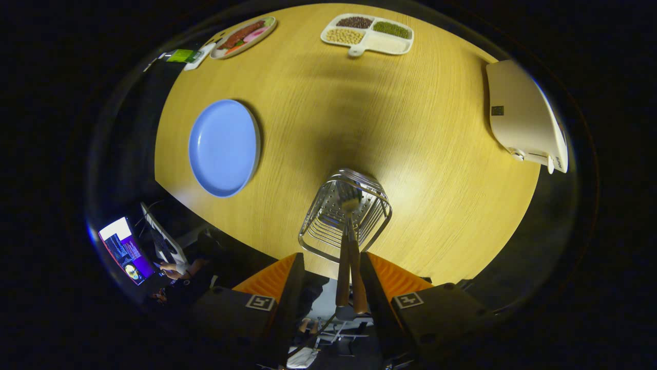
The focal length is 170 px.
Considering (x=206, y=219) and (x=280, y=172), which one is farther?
(x=206, y=219)

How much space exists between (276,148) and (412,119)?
8.82 inches

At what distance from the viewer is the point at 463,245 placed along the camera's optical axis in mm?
235

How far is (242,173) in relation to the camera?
0.282m

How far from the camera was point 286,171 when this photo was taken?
279 millimetres

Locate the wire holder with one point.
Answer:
(345, 216)

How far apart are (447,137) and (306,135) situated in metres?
0.219

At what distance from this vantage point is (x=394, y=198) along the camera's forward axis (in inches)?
9.73

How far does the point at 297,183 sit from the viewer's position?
11.06 inches

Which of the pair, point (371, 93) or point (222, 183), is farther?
point (222, 183)

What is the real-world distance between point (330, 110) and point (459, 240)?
34.3 centimetres

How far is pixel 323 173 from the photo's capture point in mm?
264

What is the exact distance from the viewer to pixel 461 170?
20.3 cm

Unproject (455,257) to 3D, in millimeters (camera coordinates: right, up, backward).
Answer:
(249, -153, -247)

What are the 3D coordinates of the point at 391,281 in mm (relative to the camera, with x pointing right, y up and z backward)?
(38, -65, -87)

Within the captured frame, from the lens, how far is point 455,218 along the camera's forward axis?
0.227 m

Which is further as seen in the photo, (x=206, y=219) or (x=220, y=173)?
(x=206, y=219)

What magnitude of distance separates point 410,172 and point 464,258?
25.1cm
